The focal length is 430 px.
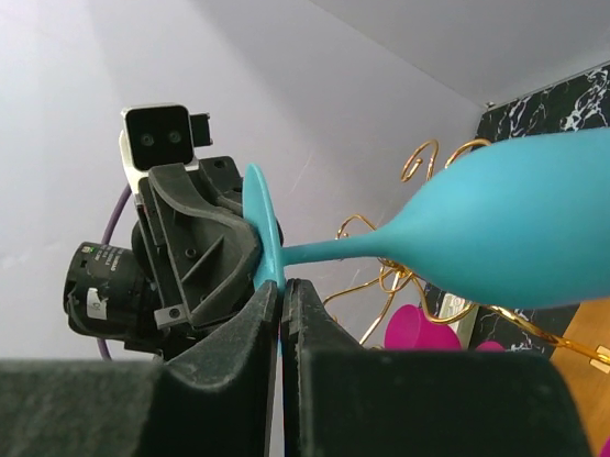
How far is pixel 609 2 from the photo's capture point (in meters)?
0.625

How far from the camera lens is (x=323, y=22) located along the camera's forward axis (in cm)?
85.7

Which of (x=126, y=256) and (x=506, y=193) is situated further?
(x=126, y=256)

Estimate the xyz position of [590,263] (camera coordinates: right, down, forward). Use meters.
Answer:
(0.102, 0.012, 0.152)

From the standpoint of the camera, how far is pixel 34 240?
68.8cm

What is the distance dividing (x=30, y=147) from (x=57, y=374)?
78.9cm

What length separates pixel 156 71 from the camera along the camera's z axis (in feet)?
2.472

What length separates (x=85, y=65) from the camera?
0.715m

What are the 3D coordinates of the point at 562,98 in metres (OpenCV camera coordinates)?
(0.447, -0.226, 0.747)

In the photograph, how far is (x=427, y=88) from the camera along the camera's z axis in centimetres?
93.5

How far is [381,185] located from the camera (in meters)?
0.894

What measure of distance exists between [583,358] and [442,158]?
539 mm

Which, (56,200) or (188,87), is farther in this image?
(188,87)

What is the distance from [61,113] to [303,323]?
752 millimetres

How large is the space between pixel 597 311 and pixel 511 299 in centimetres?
45.0

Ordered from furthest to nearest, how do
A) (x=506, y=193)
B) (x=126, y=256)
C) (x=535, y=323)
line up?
(x=535, y=323), (x=126, y=256), (x=506, y=193)

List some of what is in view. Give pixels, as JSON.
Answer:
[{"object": "blue wine glass", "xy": [527, 234]}]

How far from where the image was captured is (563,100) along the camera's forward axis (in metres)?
0.742
